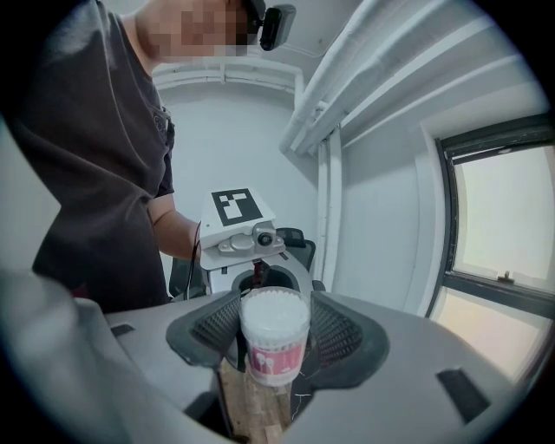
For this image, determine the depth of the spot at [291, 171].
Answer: The spot at [291, 171] sits about 1357 mm away.
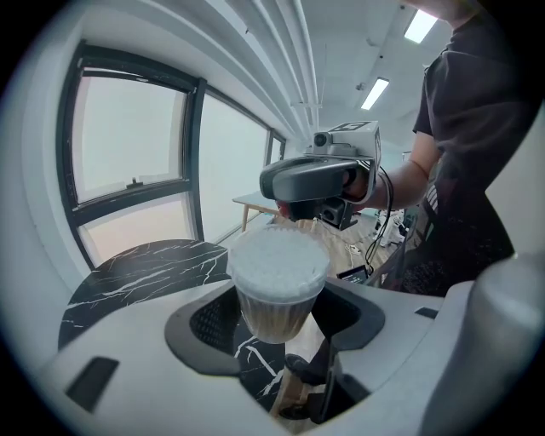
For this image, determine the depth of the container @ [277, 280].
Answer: The container @ [277, 280] sits about 67 mm away.
